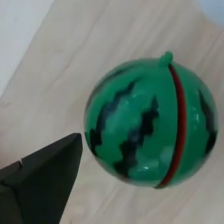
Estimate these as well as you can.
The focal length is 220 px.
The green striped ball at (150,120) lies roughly 2.6 cm from the fingertips.
